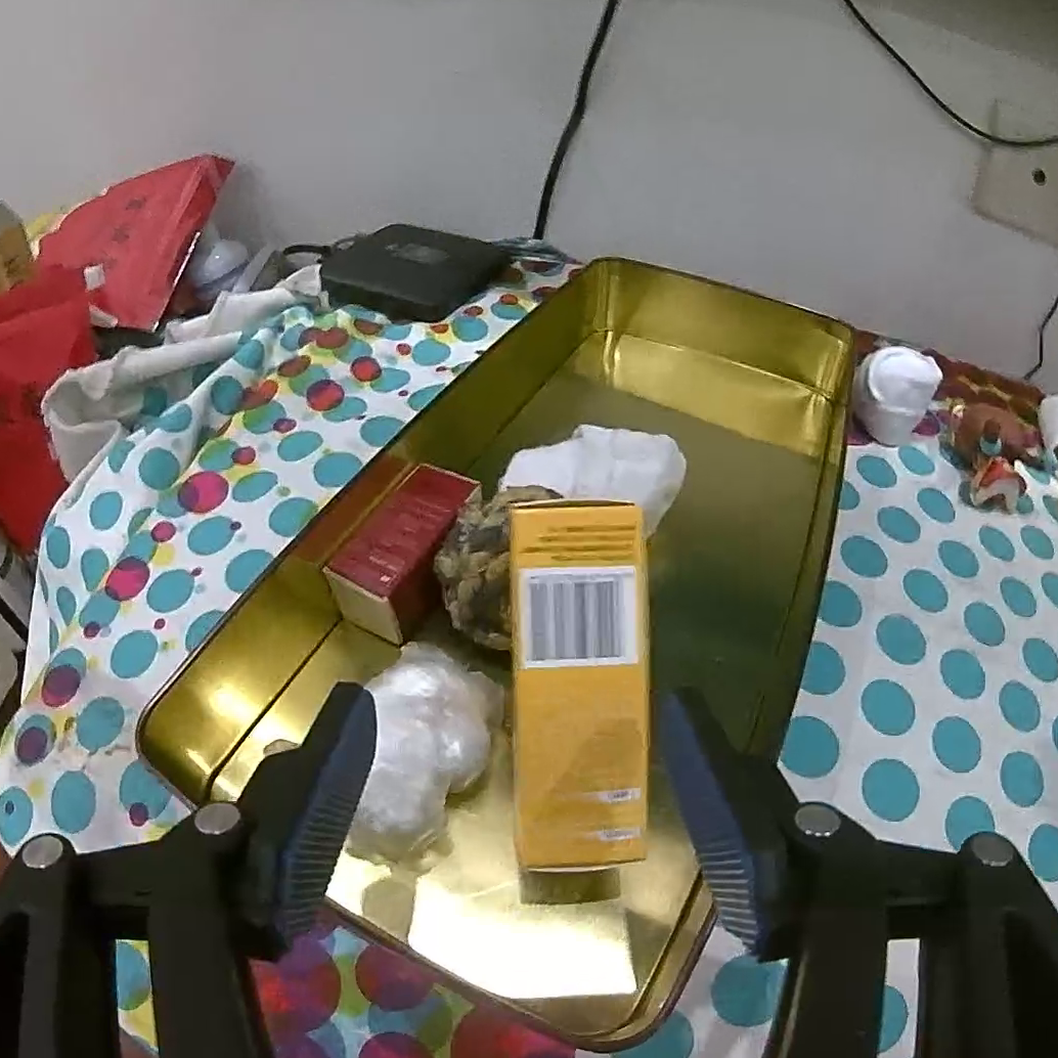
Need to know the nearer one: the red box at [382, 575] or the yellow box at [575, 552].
yellow box
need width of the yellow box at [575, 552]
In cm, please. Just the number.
2.9
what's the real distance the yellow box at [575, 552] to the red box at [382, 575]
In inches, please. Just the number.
3.5
